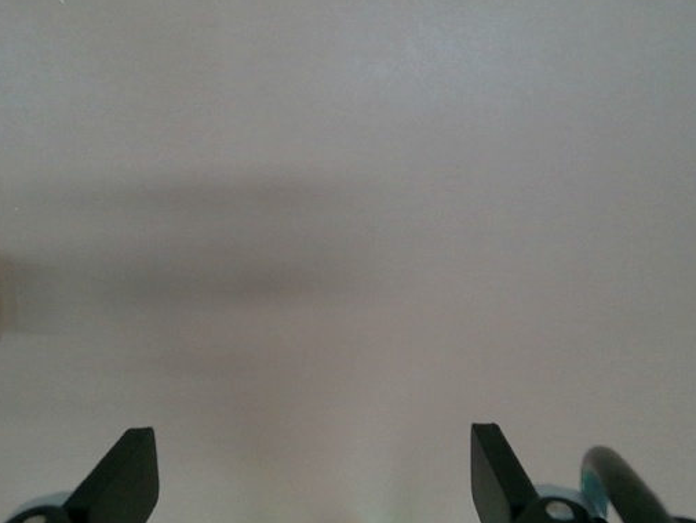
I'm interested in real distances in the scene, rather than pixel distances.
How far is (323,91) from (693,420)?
580 millimetres

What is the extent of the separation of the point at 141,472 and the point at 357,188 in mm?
451

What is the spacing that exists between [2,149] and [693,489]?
0.898 m

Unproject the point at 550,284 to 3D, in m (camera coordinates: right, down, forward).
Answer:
(0.226, 0.026, 0.595)

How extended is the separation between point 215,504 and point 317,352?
24.5 centimetres

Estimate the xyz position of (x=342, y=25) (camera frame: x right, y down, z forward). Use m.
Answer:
(-0.005, -0.236, 0.522)

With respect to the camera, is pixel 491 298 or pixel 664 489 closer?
pixel 491 298

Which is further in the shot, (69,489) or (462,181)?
(69,489)

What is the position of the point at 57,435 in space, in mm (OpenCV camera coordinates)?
(-353, 210, 652)

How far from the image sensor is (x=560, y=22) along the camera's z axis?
20.46 inches

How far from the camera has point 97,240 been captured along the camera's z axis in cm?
58.4

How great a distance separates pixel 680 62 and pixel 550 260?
238 millimetres

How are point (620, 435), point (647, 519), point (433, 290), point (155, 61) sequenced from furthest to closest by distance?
1. point (620, 435)
2. point (433, 290)
3. point (155, 61)
4. point (647, 519)

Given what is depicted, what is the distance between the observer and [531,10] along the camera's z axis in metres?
0.517

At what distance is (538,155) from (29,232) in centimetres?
55.7

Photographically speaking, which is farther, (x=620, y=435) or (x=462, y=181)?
(x=620, y=435)

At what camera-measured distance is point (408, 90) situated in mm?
539

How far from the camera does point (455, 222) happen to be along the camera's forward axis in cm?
57.6

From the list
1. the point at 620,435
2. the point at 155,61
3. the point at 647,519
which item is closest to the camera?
the point at 647,519

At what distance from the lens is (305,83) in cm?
53.7

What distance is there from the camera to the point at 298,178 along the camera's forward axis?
564 millimetres

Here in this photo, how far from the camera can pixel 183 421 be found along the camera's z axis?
2.116ft

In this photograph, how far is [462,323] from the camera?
608 mm
